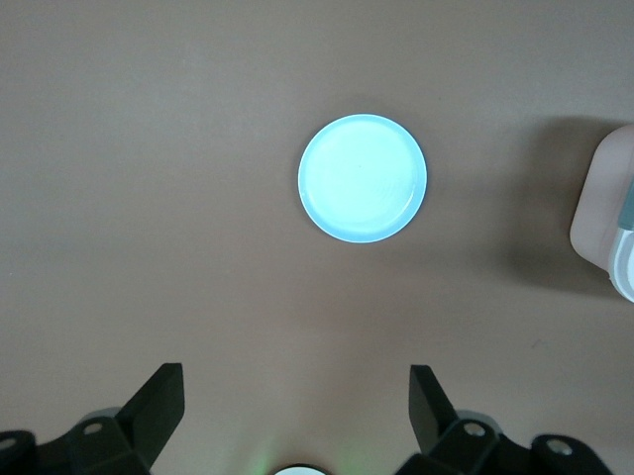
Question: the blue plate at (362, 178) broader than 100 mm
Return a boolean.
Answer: True

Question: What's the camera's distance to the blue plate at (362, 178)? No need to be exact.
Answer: Roughly 57 cm.

